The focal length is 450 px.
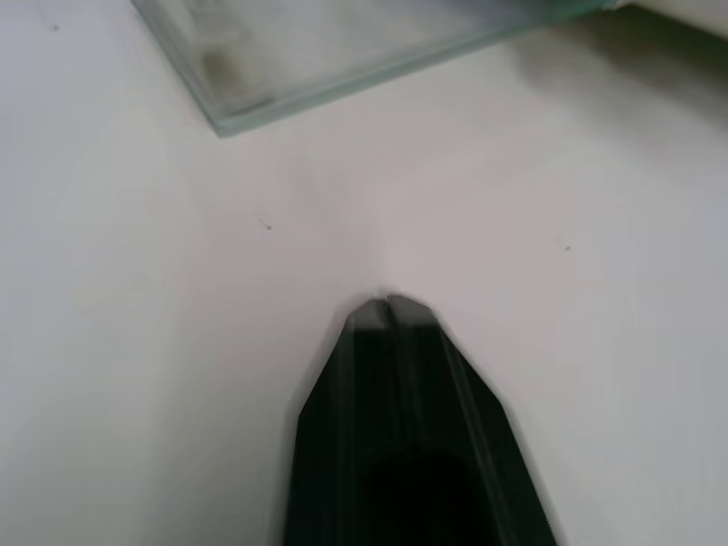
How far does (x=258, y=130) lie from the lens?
0.466ft

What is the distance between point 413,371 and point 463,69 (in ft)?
0.438

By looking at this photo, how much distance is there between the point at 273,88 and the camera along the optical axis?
0.153 m

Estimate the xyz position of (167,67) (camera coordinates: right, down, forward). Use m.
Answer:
(-0.071, -0.076, 0.166)

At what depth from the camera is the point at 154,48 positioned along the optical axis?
0.577ft

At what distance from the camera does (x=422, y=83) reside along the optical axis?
0.157m

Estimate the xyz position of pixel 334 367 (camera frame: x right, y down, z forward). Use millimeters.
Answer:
(-3, 15, 68)

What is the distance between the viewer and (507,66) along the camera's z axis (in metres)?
0.164

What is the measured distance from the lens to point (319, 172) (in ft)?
0.424

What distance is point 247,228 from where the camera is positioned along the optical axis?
117 millimetres

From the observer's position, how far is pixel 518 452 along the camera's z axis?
62 mm

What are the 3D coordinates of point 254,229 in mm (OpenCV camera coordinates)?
(-27, -11, 117)

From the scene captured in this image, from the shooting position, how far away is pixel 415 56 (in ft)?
0.544
